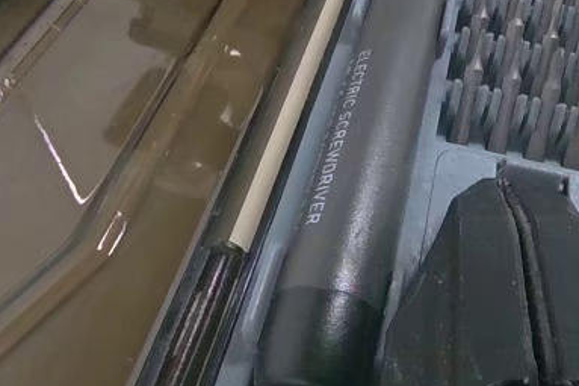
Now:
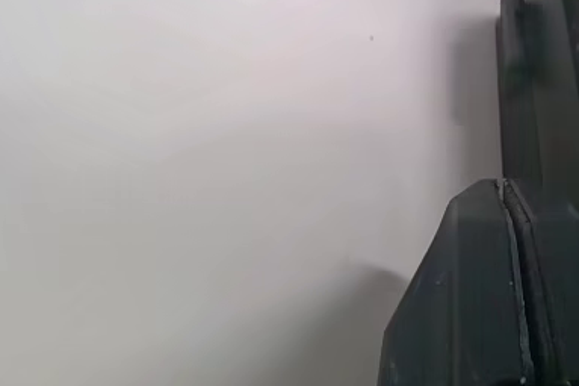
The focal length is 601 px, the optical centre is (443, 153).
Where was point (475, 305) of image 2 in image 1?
on the gripper
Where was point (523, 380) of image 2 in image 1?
on the gripper
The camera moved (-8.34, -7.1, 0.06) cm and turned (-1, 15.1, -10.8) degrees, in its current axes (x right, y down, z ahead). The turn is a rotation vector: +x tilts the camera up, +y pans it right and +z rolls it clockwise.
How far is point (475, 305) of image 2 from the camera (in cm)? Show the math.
In image 1: it moves with the camera, so can't triangulate
Depth ≈ 6.3 cm
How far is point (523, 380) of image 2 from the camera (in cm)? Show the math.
In image 1: it moves with the camera, so can't triangulate
Depth ≈ 5.7 cm
